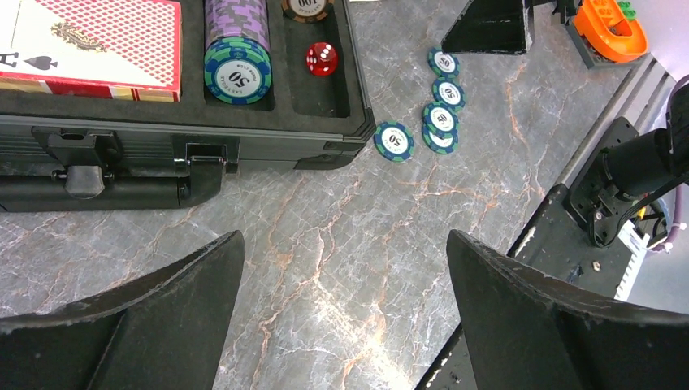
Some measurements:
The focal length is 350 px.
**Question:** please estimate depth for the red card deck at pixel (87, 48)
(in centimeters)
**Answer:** 17.8 centimeters.

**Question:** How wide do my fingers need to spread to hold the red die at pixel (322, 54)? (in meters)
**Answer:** 0.023 meters.

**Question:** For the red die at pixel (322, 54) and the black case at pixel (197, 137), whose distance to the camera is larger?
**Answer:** The red die.

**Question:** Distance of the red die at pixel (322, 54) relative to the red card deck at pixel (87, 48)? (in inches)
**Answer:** 5.5 inches.

